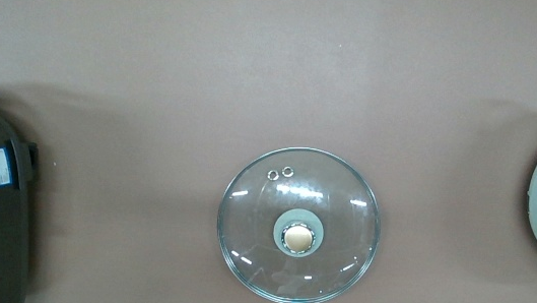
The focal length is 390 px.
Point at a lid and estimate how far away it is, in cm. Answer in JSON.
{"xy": [297, 227], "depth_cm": 51.0}
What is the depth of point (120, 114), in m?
0.552
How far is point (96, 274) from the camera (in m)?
0.596
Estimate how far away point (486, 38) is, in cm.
53.6
